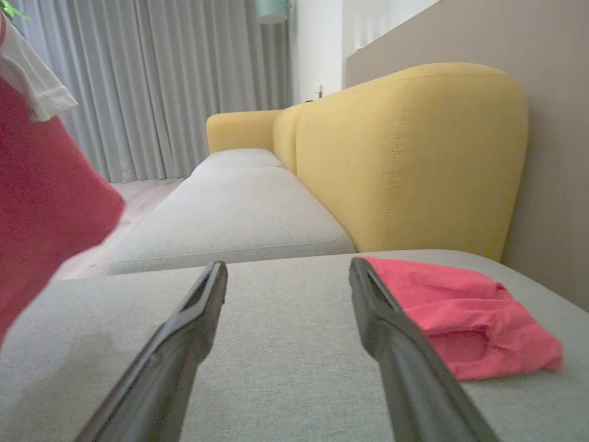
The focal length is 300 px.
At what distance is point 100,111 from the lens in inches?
131.35

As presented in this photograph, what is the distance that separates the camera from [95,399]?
8.93 inches

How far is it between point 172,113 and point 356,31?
245.4 cm

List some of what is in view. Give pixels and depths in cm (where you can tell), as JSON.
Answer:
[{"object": "garment", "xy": [13, 202]}, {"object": "yellow backrest", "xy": [412, 154], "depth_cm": 58.7}, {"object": "red cloth", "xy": [455, 307], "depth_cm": 26.8}]

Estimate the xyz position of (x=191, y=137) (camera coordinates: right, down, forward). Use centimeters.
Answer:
(-120.3, -96.1, 356.3)

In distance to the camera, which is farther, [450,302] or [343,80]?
[343,80]

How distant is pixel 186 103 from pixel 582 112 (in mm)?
3574

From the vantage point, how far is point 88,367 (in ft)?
0.847

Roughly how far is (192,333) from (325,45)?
2.362 metres

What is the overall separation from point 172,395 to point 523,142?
2.431ft

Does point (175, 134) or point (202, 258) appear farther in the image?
point (175, 134)

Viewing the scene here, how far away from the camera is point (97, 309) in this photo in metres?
0.351

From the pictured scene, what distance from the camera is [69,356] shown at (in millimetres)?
271

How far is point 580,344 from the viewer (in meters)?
0.284

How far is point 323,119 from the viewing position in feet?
3.536

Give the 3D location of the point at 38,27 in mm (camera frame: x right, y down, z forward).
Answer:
(-2615, -1991, 3042)

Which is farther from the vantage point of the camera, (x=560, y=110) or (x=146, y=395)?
(x=560, y=110)

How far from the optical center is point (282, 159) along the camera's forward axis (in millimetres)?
2114
